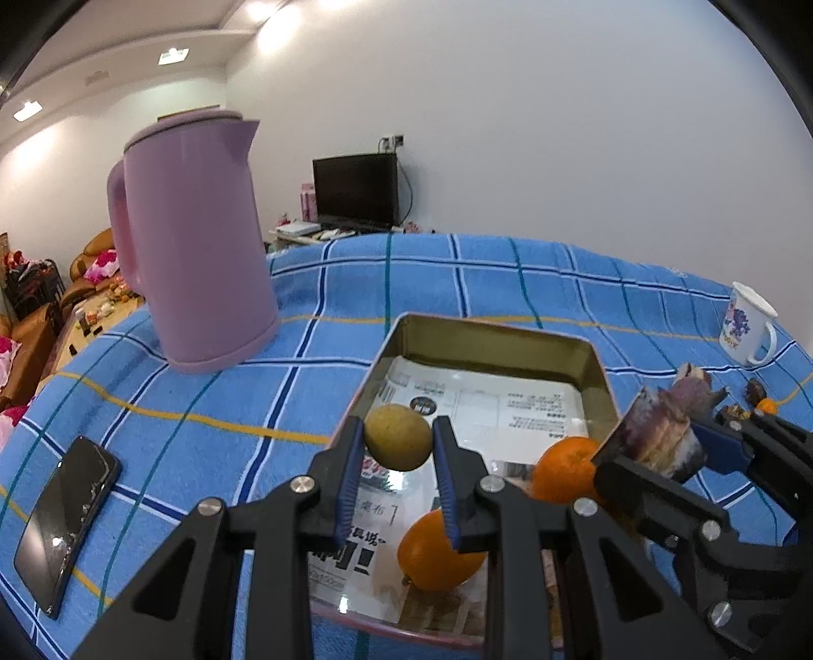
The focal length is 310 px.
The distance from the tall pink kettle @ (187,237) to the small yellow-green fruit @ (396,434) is twenty-two centimetres.
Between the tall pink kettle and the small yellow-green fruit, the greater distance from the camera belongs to the tall pink kettle.
